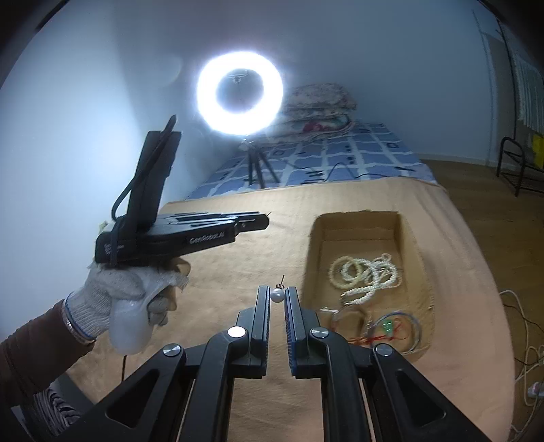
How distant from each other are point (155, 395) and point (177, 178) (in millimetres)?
944

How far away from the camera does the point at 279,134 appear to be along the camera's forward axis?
1113 mm

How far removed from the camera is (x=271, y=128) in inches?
43.16

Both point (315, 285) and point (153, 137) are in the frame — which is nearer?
point (153, 137)

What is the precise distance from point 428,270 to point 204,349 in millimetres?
379

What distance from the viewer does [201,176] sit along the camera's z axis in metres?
0.99

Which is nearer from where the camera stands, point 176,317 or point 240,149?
point 176,317

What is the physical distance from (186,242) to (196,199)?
26.75 inches

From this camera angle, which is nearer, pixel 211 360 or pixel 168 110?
pixel 211 360

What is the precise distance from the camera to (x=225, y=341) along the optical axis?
68 millimetres

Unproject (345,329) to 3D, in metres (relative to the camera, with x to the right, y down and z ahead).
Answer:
(0.101, 0.130, 0.261)

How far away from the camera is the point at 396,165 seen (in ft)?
2.17

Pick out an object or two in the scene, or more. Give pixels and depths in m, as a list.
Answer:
- box [314,244]: 0.358 m
- tan blanket [238,272]: 0.417 m

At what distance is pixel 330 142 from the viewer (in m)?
1.00

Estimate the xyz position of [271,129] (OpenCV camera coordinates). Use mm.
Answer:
(-12, -623, 1102)

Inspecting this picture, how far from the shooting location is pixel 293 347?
0.07 metres

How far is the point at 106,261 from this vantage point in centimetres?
12.0

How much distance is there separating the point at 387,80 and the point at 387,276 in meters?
1.56
